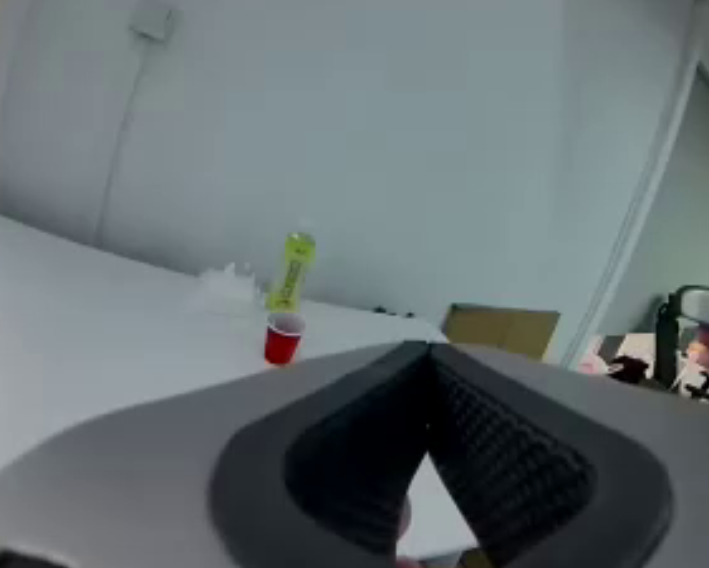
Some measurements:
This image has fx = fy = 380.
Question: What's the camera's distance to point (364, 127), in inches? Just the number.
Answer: 35.4

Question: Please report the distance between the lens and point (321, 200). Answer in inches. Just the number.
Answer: 37.8

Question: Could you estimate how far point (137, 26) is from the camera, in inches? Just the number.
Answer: 24.8

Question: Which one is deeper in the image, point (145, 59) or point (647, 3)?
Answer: point (647, 3)

